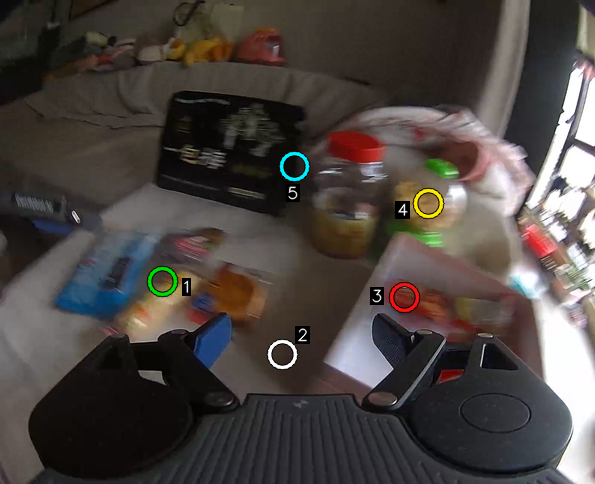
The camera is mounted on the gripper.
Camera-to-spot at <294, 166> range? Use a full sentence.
The range from the camera to the spot at <294, 166> is 38.3 cm.
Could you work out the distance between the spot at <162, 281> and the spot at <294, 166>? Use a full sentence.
The actual distance between the spot at <162, 281> and the spot at <294, 166> is close to 23.9 cm.
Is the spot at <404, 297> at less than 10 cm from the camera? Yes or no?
No.
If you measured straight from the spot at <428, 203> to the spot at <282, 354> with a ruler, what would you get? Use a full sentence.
Taking depth into account, the spot at <428, 203> and the spot at <282, 354> are 23.0 cm apart.
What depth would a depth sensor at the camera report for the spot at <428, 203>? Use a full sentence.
Along the camera's viewing axis, the spot at <428, 203> is 29.7 cm out.
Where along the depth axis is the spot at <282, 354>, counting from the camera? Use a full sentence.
The depth of the spot at <282, 354> is 23.3 cm.
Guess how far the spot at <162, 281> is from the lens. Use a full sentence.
From where the picture was taken, the spot at <162, 281> is about 24.5 cm away.
